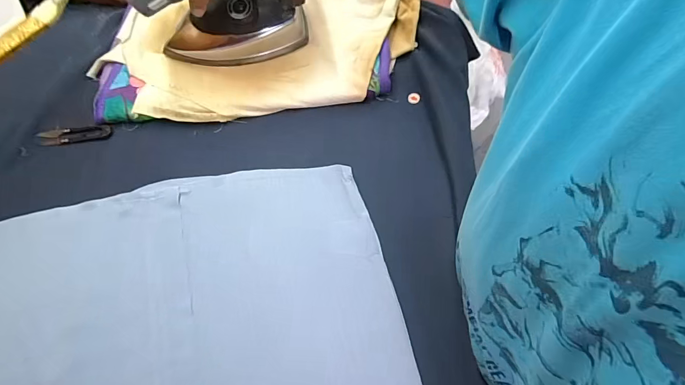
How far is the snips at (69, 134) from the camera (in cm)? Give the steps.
Opposite edges: (39, 139), (112, 130)
Real size ≈ 10.0 cm
Size in pixels = √((112 - 39)² + (139 - 130)²) = 74 px
Focal length ≈ 350 px
Depth = focal length · real size / size in pixels = 350 · 10.0 / 74 = 47.3 cm
